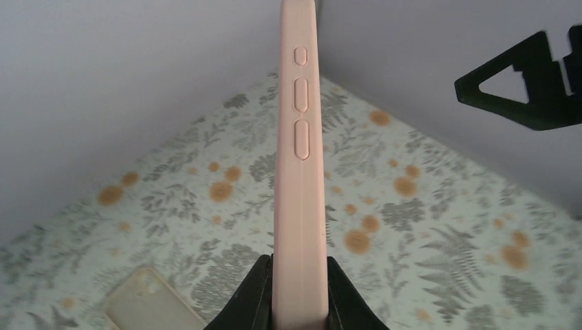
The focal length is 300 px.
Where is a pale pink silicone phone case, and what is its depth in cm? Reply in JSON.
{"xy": [300, 254], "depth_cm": 6.7}
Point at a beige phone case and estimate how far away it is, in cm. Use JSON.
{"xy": [146, 306], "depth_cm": 39.1}
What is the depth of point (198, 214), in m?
0.478
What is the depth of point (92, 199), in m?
0.482
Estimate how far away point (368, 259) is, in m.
0.452
